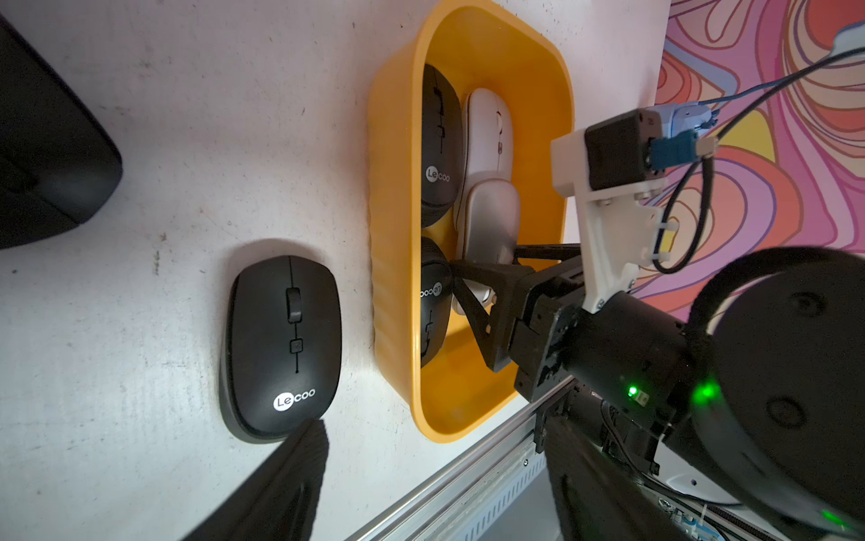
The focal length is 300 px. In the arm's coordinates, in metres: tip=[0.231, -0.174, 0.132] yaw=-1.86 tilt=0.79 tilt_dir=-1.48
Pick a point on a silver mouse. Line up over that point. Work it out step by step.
Silver mouse: pixel (492, 219)
Where the gripper would land: (314, 339)
Offset right in the image ≈ 0.144 m
Offset up in the image ≈ 0.054 m
Image right, in the arm's axes = (cos(yaw), sin(yaw)) = (cos(-1.86), sin(-1.86)) = (-0.285, -0.958)
Image up, in the arm's axes = (-sin(yaw), cos(yaw)) = (0.958, -0.285)
Move = offset right × image right + offset up × image up = 0.144 × (-0.285, -0.958) + 0.054 × (0.958, -0.285) = (0.011, -0.153) m
New position = tip + move = (0.231, -0.174) + (0.011, -0.153) = (0.242, -0.327) m
Length of the move = √(0.011² + (-0.153)²) = 0.153 m
Lined up before the move (within 0.02 m)? 0.153 ≥ 0.02, so no
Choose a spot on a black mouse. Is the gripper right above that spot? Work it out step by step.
Black mouse: pixel (284, 342)
Where the gripper would land: (314, 339)
Offset right in the image ≈ -0.015 m
Offset up in the image ≈ 0.003 m
Image right, in the arm's axes = (cos(yaw), sin(yaw)) = (cos(-1.86), sin(-1.86)) = (-0.285, -0.958)
Image up, in the arm's axes = (-sin(yaw), cos(yaw)) = (0.958, -0.285)
Move = offset right × image right + offset up × image up = -0.015 × (-0.285, -0.958) + 0.003 × (0.958, -0.285) = (0.007, 0.014) m
New position = tip + move = (0.231, -0.174) + (0.007, 0.014) = (0.238, -0.160) m
Length of the move = √(0.007² + 0.014²) = 0.016 m
Lined up (within 0.02 m)? 0.016 < 0.02, so yes
